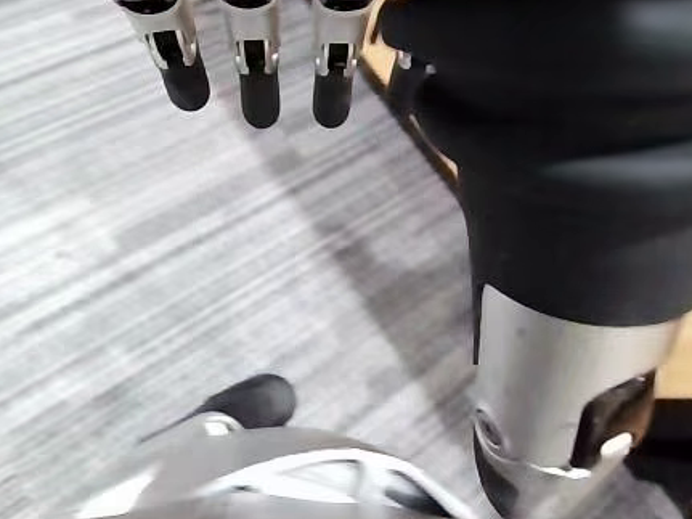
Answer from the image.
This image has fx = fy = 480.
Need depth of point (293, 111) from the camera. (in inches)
26.9 inches
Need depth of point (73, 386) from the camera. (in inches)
20.1 inches
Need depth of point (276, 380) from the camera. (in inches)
22.2 inches
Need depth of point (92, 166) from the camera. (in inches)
23.1 inches
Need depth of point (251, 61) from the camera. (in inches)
6.4 inches
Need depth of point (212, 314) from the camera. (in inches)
22.5 inches
